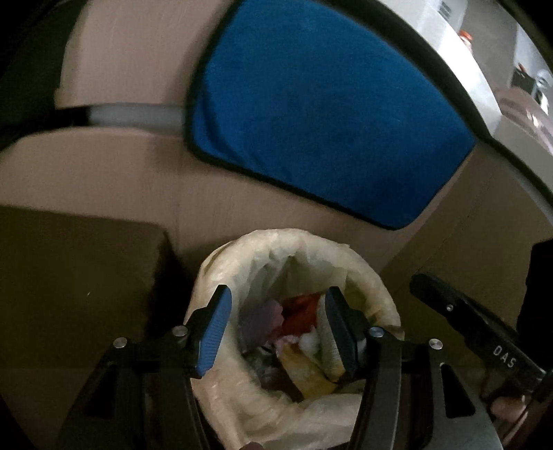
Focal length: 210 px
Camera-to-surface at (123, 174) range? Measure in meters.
0.178 meters

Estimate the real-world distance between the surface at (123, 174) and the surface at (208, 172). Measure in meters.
0.099 meters

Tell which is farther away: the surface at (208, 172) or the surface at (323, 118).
the surface at (208, 172)

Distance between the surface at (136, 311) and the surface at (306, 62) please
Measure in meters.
0.262 meters

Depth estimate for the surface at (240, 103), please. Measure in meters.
0.152 meters

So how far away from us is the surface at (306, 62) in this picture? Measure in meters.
0.134 meters

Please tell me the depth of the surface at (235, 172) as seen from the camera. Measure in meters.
0.211 meters

